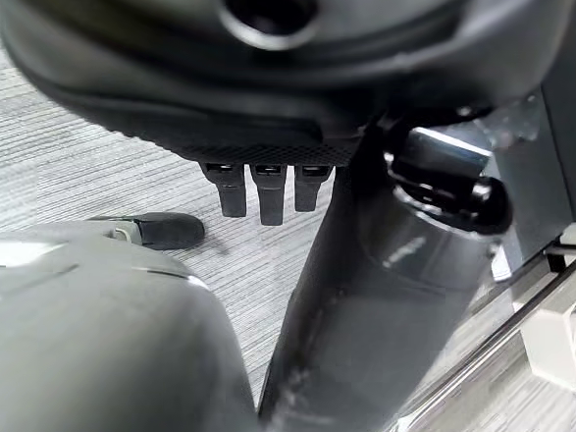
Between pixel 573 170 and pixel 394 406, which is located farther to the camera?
pixel 573 170

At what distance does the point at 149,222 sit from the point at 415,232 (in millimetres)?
529

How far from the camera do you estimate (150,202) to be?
1.885 ft

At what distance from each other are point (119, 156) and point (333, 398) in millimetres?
595

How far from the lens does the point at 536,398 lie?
0.928m

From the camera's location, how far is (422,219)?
52 millimetres

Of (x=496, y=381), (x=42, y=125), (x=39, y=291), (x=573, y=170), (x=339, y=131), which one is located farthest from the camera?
(x=496, y=381)

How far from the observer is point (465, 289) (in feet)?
0.191

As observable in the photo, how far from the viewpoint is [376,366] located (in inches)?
2.78

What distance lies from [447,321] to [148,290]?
12.7cm

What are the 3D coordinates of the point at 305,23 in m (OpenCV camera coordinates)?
(0.002, -0.027, 0.042)

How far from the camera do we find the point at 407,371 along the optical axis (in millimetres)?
71

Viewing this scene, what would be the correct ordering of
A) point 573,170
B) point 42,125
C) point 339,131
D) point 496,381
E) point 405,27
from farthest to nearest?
point 496,381 → point 573,170 → point 42,125 → point 339,131 → point 405,27

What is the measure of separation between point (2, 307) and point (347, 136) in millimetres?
148

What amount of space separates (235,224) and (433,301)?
23.00 inches

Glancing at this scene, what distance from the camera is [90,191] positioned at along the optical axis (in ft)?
1.785

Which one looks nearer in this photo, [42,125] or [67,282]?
[67,282]

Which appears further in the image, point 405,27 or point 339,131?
point 339,131

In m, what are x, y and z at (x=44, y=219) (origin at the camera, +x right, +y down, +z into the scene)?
(-0.406, 0.006, 0.522)

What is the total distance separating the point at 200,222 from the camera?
1.975ft

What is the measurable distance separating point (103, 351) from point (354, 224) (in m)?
0.100

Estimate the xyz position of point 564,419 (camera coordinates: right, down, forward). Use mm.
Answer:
(969, 714, 978)

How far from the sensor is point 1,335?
0.355 ft
